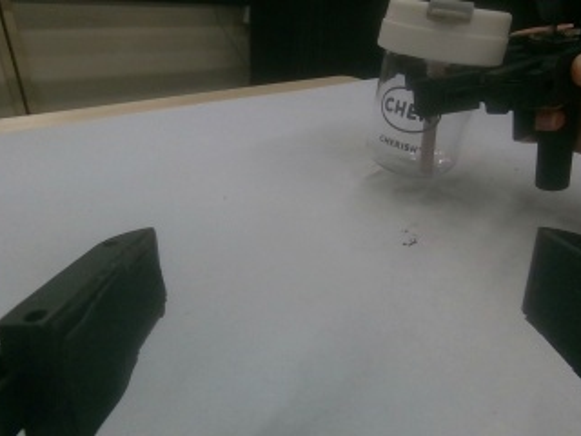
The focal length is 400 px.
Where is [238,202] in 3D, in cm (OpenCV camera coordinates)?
(-3.6, -1.1, 28.1)

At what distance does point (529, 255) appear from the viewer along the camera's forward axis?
25.6cm

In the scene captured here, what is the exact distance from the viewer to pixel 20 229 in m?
0.23

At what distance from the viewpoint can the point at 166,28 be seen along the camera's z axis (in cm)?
154.1

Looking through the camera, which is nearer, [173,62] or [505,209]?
[505,209]

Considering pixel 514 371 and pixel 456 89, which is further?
pixel 456 89

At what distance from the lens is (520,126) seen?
252 millimetres

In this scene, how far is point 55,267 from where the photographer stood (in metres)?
0.21

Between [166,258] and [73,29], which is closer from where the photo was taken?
[166,258]

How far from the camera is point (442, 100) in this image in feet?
0.78

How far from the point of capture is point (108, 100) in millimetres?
1525

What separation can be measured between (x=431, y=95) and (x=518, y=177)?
0.604 feet

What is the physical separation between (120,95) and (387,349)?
1.64 metres

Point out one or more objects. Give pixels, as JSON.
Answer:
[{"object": "clear jar", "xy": [416, 128]}]

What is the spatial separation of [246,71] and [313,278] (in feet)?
6.15

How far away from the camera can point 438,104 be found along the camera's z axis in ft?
0.78

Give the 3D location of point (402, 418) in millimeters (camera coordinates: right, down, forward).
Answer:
(44, 79, 153)

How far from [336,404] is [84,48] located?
1.56 metres
